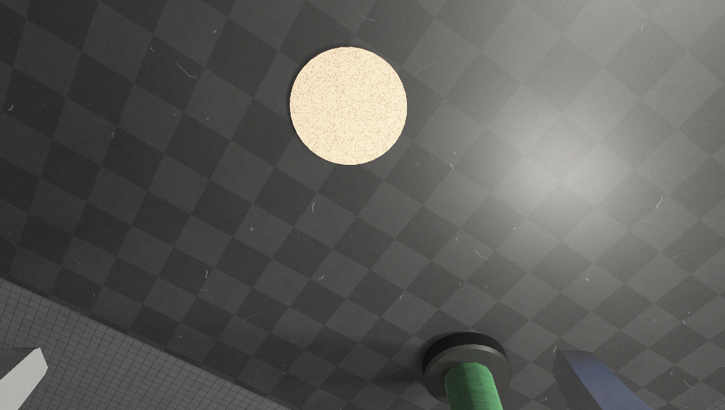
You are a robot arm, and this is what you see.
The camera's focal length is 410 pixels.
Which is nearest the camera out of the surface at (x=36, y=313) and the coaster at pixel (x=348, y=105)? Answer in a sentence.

Comparing the surface at (x=36, y=313) with the coaster at pixel (x=348, y=105), the nearer to the camera is the coaster at pixel (x=348, y=105).

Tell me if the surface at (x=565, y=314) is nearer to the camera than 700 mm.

yes

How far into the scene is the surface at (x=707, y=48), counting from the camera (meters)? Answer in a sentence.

The distance between the lens and the surface at (x=707, y=48) is 0.294 m.

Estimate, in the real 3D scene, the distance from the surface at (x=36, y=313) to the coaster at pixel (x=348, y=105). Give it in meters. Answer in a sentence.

In the real scene, the surface at (x=36, y=313) and the coaster at pixel (x=348, y=105) are separated by 1.868 m, point to point.

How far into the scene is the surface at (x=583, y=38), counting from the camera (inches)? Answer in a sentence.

The distance between the lens and the surface at (x=583, y=38) is 11.5 in.

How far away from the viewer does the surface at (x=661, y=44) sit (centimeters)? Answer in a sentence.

From where the picture was taken, the surface at (x=661, y=44) is about 29.3 cm away.

